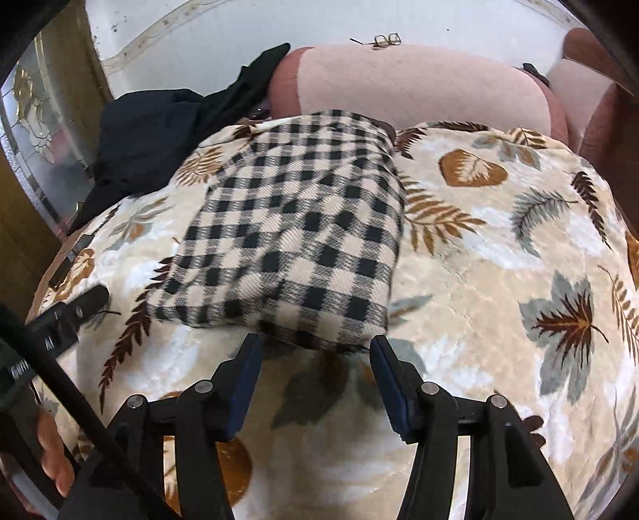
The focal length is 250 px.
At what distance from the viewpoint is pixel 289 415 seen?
0.503 feet

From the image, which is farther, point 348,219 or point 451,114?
point 451,114

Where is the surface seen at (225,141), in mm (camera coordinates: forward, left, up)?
(487, 209, 305)

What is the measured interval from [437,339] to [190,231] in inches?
9.45

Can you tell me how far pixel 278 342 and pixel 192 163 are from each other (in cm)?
46.5

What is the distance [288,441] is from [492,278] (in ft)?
0.724

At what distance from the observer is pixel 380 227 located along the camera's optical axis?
0.553 ft

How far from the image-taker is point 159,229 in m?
0.323

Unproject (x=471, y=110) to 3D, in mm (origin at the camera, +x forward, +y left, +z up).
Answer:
(414, -383, 398)

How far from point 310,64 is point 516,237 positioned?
567mm

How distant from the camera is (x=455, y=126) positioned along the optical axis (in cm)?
40.7

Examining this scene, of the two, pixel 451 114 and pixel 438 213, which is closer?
pixel 438 213

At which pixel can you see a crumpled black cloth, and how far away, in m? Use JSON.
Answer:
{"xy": [152, 132], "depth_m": 0.396}

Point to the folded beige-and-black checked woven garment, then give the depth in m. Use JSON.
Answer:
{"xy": [296, 236], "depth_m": 0.160}

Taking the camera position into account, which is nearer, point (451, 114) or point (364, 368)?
point (364, 368)

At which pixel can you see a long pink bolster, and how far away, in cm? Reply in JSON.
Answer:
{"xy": [419, 84], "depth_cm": 42.1}

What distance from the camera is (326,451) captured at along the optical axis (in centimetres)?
13.3

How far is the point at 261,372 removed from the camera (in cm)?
17.8

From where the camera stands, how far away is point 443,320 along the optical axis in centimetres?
18.0

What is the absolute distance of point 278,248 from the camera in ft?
0.516
